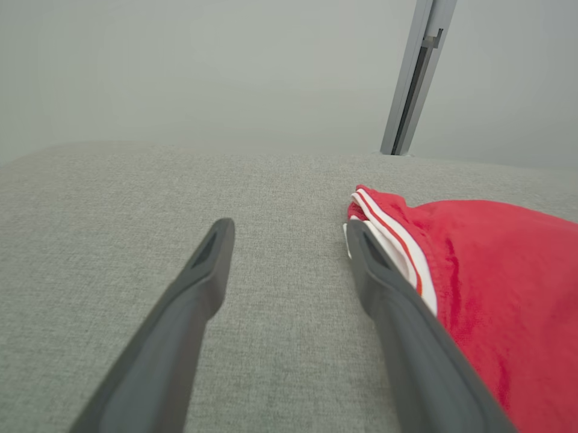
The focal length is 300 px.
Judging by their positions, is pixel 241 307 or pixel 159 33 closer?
pixel 241 307

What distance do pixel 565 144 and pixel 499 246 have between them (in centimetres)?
74.4

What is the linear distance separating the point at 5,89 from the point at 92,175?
602mm

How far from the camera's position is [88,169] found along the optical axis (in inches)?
12.96

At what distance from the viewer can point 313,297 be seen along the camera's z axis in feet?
0.620

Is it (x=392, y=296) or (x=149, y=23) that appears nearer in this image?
(x=392, y=296)

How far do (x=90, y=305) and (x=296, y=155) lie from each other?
27.4cm

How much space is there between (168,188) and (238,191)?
0.223 ft

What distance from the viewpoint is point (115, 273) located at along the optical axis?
20.1 centimetres

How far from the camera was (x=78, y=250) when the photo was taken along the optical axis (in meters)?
0.218

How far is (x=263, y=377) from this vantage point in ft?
0.495

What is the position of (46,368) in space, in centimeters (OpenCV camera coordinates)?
(-12.4, 7.8, 15.1)

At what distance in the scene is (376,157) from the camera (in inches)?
15.09

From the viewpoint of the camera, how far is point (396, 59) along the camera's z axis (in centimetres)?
57.8

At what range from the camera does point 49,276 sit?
0.650ft

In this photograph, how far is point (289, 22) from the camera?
1.796ft

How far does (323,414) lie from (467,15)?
69.4 cm

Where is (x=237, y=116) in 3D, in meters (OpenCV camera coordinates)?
(-0.116, -0.227, 0.667)

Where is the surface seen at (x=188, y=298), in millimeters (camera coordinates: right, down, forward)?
(-25, 20, 75)

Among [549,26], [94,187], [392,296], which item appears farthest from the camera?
[549,26]

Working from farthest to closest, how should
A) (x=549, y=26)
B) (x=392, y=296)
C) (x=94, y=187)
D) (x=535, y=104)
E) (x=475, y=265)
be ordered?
(x=535, y=104), (x=549, y=26), (x=94, y=187), (x=475, y=265), (x=392, y=296)

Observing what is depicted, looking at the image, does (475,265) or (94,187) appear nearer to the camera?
(475,265)

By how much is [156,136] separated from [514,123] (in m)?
0.836
